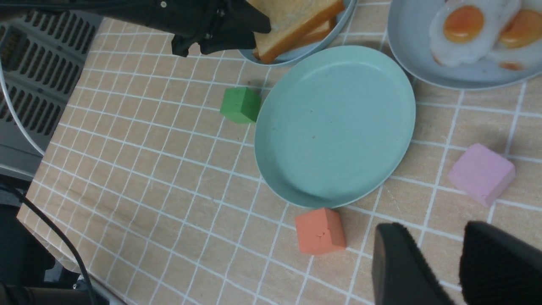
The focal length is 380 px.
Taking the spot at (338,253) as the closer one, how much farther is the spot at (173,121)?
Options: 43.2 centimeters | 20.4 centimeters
20.4 centimeters

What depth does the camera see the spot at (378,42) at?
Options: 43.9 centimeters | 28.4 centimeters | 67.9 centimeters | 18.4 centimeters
43.9 centimeters

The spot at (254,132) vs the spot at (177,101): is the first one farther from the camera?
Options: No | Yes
No

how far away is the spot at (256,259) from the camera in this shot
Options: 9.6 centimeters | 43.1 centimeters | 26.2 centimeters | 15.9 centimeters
43.1 centimeters

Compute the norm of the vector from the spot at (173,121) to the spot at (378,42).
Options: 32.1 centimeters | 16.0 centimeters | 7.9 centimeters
32.1 centimeters

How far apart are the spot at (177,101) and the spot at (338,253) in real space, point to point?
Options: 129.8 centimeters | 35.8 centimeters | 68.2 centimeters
35.8 centimeters

